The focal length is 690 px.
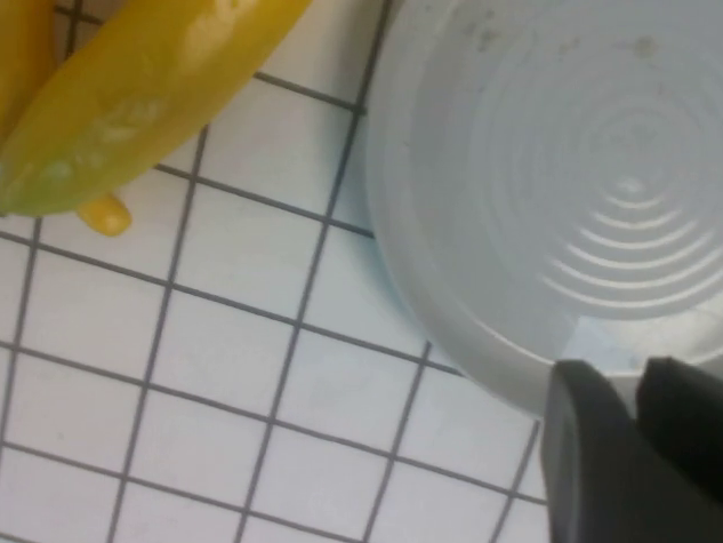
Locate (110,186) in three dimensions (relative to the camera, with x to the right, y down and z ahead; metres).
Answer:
(-0.075, -0.025, 0.208)

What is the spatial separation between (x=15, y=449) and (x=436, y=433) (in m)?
0.16

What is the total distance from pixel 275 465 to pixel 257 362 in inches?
1.65

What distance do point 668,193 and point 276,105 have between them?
138 mm

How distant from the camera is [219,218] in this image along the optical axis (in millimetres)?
245

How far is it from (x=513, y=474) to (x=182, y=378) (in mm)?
131

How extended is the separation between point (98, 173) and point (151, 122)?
0.071 feet

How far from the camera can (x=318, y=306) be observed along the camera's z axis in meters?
0.25

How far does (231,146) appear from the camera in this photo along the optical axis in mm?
240

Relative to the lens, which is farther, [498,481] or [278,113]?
[498,481]

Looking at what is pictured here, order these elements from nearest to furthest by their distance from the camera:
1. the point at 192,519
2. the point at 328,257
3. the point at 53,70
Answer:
the point at 53,70 < the point at 328,257 < the point at 192,519

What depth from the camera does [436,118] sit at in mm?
235

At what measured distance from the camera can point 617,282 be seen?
247mm

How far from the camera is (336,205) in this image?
0.802ft

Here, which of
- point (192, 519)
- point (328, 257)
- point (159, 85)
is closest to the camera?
point (159, 85)

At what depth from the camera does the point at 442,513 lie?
0.879ft

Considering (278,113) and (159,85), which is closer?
(159,85)

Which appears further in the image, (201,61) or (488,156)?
(488,156)

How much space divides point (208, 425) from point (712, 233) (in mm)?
194

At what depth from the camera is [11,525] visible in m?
0.27

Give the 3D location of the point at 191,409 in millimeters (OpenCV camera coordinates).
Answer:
(-64, 52, 260)

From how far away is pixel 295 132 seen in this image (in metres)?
0.24

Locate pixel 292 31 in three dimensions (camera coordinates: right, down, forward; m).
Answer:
(-0.023, -0.080, 0.233)
